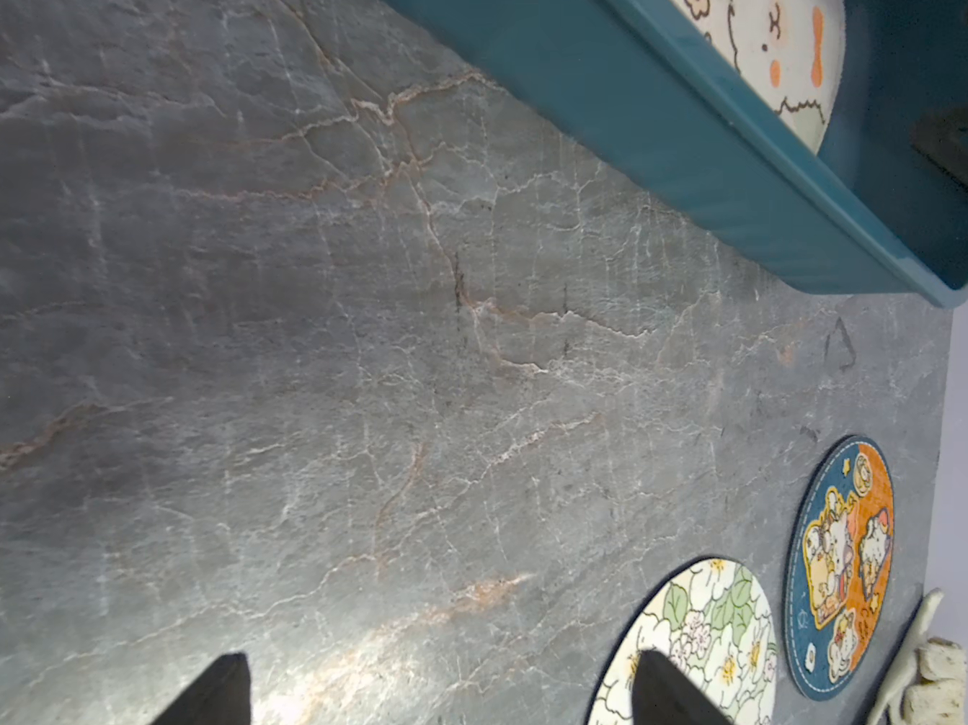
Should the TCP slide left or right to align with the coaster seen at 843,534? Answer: right
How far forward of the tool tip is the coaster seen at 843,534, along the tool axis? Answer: 20.4 centimetres
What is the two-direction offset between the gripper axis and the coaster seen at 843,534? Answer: right: 29.4 centimetres and down: 14.1 centimetres
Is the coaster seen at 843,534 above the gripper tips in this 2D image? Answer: yes
